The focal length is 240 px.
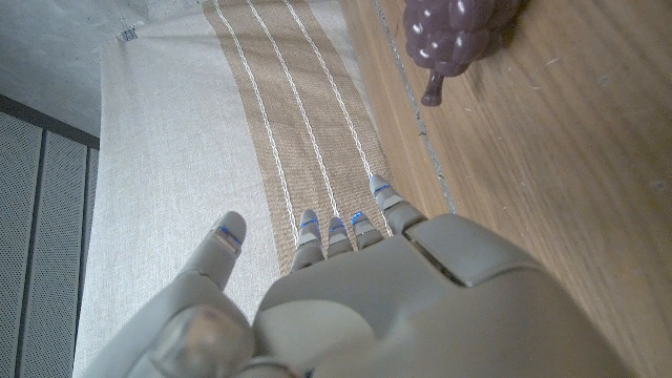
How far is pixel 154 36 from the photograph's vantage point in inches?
33.22

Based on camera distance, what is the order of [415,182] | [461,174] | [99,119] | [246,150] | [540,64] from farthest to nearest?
1. [99,119]
2. [246,150]
3. [415,182]
4. [461,174]
5. [540,64]

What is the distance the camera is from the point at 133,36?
861mm

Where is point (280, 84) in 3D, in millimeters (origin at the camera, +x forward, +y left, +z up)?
(691, 147, 297)

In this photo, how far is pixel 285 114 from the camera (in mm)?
658

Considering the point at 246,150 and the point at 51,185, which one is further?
the point at 51,185

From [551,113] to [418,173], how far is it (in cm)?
24.6

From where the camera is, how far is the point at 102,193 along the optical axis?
2.149 ft

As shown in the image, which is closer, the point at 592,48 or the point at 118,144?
the point at 592,48

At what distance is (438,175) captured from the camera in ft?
0.986

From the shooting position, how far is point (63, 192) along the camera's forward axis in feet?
3.686

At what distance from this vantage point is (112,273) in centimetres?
58.3

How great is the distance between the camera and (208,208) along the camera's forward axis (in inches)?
23.75

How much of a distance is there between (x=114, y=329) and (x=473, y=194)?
0.764 metres

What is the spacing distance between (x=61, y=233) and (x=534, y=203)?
1.634 m

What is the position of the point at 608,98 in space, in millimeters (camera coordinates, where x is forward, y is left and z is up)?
(102, -121, 38)

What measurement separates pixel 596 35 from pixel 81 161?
182.8 cm

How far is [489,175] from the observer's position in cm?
19.8

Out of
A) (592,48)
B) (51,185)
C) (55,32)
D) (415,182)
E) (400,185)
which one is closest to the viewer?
(592,48)

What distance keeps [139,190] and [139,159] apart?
94mm

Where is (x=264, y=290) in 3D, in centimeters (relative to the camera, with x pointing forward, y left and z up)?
(52.4, 14.9, -19.6)

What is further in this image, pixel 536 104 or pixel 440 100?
pixel 440 100

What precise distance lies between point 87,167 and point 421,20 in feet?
5.762
